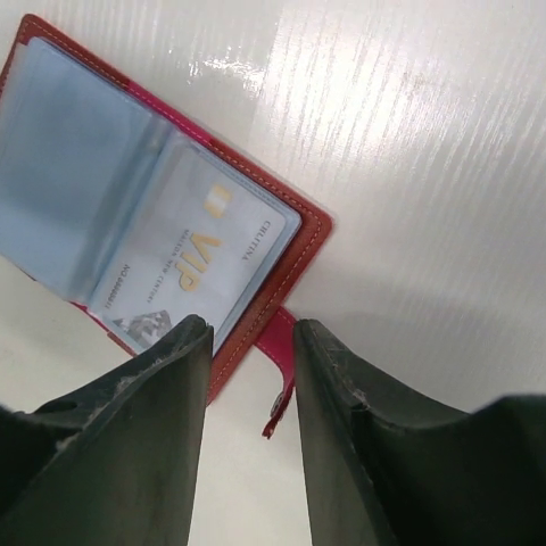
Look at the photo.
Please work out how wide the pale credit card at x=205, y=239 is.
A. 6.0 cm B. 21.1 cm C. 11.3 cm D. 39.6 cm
A. 6.0 cm
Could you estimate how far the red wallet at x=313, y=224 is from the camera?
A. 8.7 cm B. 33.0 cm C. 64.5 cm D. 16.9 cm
D. 16.9 cm
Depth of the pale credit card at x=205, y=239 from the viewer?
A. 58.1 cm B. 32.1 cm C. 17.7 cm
C. 17.7 cm
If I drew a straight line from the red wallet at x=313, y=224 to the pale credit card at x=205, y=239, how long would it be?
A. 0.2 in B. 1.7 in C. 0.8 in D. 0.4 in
B. 1.7 in
